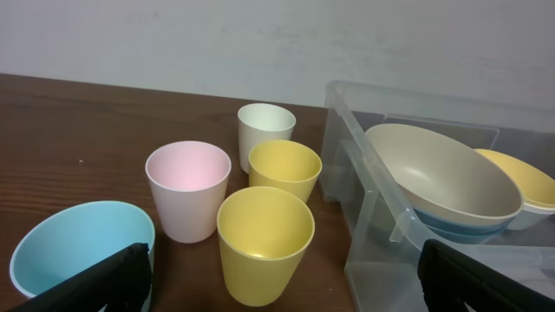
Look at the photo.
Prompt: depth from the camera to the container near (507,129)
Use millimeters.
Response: 432mm

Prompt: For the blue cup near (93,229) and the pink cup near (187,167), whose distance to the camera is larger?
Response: The pink cup

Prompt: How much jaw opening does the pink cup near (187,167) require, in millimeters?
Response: 62mm

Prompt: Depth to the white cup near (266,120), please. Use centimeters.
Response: 40cm

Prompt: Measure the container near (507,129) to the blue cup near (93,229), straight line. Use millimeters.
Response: 550mm

